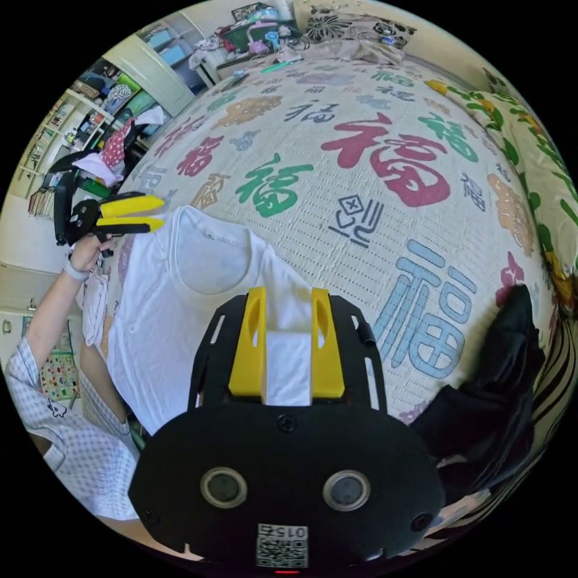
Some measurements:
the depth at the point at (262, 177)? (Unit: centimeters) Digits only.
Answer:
22.8
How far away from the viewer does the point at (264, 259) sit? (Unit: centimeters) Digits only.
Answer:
21.2
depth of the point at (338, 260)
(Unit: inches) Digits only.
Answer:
7.6
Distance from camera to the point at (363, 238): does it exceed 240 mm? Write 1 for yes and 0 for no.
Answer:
0
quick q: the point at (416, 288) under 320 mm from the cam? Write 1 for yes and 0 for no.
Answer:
1
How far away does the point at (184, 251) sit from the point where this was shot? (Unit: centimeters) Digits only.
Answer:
25.0
